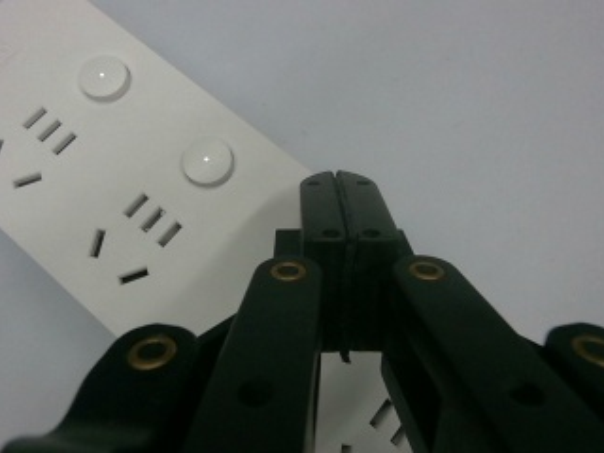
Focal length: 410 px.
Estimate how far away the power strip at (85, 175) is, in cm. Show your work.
Actual span ≈ 6.8 cm
Endpoints: (26, 251), (171, 67)
Span in pixels = √((171 - 26)² + (251 - 67)²) = 234 px
Depth = focal length · actual span / span in pixels = 410 · 6.8 / 234 = 11.9 cm
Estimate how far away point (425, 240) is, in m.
0.145
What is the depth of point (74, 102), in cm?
12.3
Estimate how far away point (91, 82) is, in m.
0.123
